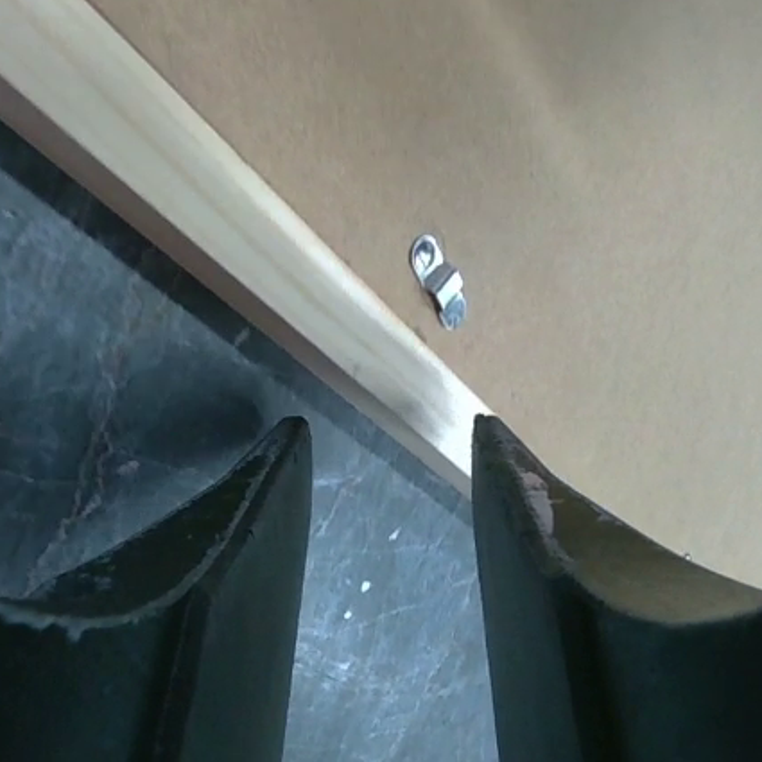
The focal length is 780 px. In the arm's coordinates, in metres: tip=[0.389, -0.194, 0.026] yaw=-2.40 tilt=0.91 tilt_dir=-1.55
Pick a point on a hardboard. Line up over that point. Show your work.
Hardboard: pixel (624, 90)
Where the gripper would land: (375, 425)
Gap right in the picture ≈ 0.085 m
Gap up in the picture ≈ 0.066 m
Picture right, in the arm's axes = (cos(yaw), sin(yaw)) = (cos(-2.40), sin(-2.40)) = (-0.737, -0.675)
Picture up, in the arm's axes = (-sin(yaw), cos(yaw)) = (0.675, -0.737)
Move = gap right · picture right + gap up · picture up = 0.085 · (-0.737, -0.675) + 0.066 · (0.675, -0.737) = (-0.018, -0.106) m
Target = tip + move = (0.389, -0.194) + (-0.018, -0.106) = (0.371, -0.300) m
Length of the move = √((-0.018)² + (-0.106)²) = 0.108 m
Lined up to begin with (within 0.02 m)? 0.108 ≥ 0.02, so no
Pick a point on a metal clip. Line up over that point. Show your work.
Metal clip: pixel (440, 278)
Where the gripper would land: (375, 425)
Gap right in the picture ≈ 0.020 m
Gap up in the picture ≈ 0.026 m
Picture right, in the arm's axes = (cos(yaw), sin(yaw)) = (cos(-2.40), sin(-2.40)) = (-0.737, -0.675)
Picture up, in the arm's axes = (-sin(yaw), cos(yaw)) = (0.675, -0.737)
Move = gap right · picture right + gap up · picture up = 0.020 · (-0.737, -0.675) + 0.026 · (0.675, -0.737) = (0.003, -0.033) m
Target = tip + move = (0.389, -0.194) + (0.003, -0.033) = (0.392, -0.227) m
Length of the move = √(0.003² + (-0.033)²) = 0.033 m
Lined up to begin with (within 0.02 m)? 0.033 ≥ 0.02, so no
